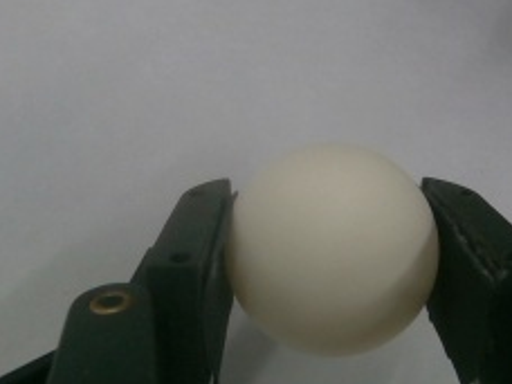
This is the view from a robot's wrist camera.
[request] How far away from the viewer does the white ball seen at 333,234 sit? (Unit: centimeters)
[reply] About 7.0 cm
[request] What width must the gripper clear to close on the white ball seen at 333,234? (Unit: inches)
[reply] About 1.3 in
